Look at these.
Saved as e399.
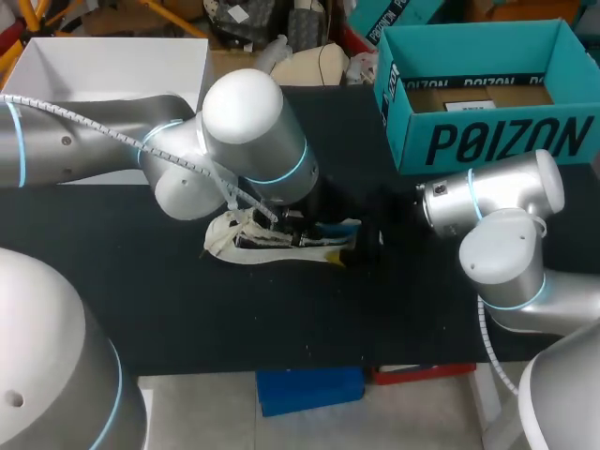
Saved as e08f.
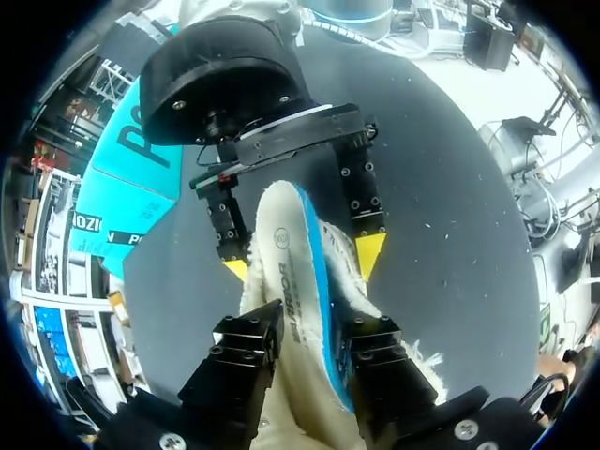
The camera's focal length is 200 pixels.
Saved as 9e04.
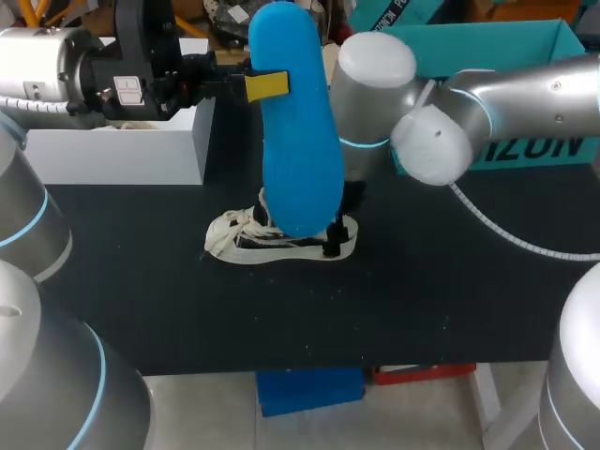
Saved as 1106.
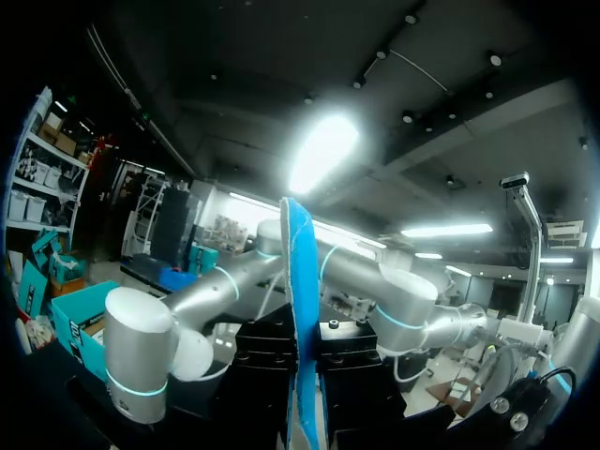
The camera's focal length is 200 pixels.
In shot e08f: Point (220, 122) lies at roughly 7.3 cm from the camera.
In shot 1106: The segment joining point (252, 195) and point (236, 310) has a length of 496.4 cm.
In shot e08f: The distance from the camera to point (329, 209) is 16.7 cm.
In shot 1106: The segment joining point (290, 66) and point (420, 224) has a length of 478.1 cm.
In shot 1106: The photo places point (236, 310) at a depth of 131.6 cm.
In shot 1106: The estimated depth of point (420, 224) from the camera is 474.9 cm.
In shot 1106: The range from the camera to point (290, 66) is 176.2 cm.
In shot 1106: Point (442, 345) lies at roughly 38.4 cm from the camera.
